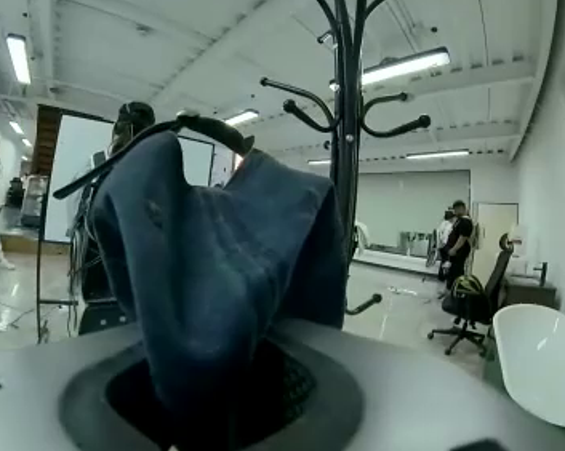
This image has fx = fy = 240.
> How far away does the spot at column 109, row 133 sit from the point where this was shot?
1.33 m
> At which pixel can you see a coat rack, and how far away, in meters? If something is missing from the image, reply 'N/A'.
column 348, row 157, 0.44 m
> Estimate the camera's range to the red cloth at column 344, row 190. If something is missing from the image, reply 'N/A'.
N/A
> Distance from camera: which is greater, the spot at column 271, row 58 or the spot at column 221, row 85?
the spot at column 221, row 85
